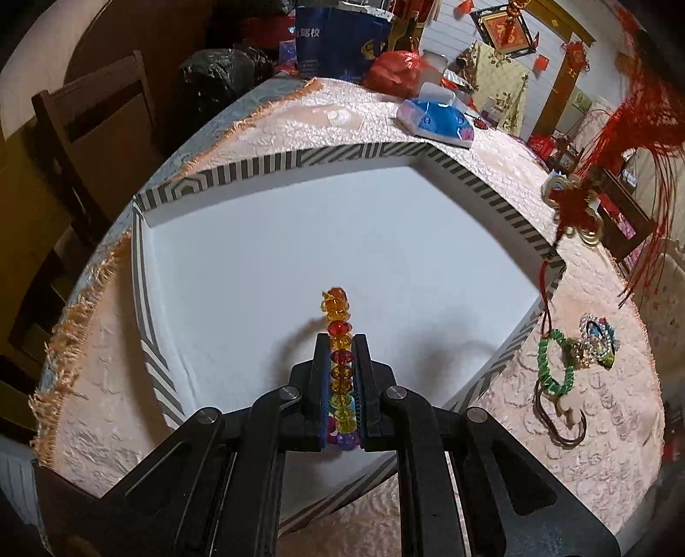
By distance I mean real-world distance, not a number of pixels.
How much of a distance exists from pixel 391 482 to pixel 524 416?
110 mm

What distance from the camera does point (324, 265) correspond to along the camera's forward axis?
18.3cm

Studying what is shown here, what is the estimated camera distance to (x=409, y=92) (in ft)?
1.839

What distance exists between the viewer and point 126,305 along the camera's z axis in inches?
5.47

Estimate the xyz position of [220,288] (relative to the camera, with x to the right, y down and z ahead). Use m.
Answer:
(-0.076, 0.005, 0.157)

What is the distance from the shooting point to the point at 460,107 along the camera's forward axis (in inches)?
15.41

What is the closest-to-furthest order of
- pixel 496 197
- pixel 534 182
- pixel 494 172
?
pixel 496 197 → pixel 494 172 → pixel 534 182

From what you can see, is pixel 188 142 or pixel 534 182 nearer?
pixel 188 142

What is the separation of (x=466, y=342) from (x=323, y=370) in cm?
12.1

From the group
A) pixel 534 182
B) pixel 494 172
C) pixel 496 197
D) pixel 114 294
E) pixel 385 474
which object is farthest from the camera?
pixel 534 182

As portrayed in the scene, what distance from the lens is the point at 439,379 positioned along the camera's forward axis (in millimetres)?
146

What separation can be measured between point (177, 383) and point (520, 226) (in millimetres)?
326

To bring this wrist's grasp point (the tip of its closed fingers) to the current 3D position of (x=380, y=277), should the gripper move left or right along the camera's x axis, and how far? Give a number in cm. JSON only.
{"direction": "right", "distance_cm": 3.0}

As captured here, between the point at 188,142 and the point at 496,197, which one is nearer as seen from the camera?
the point at 496,197

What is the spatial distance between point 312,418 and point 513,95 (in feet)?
11.155

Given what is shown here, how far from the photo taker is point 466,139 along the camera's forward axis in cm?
41.0

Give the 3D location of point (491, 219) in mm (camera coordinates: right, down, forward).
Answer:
(171, -69, 254)

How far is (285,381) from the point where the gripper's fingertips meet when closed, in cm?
3.4

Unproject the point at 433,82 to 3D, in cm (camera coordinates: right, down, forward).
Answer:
(25.2, -52.5, 51.8)

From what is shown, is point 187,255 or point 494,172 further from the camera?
point 494,172

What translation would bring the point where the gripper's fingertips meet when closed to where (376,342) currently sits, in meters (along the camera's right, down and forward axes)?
(0.023, 0.003, 0.024)

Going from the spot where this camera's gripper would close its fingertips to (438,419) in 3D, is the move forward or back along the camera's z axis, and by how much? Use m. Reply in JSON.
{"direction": "back", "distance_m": 0.062}

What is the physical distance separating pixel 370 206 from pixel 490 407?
19.3 cm

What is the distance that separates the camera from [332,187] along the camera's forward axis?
0.241 metres

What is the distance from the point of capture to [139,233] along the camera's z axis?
5.54 inches

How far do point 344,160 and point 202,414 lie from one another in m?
0.248

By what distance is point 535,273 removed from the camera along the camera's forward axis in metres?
0.219
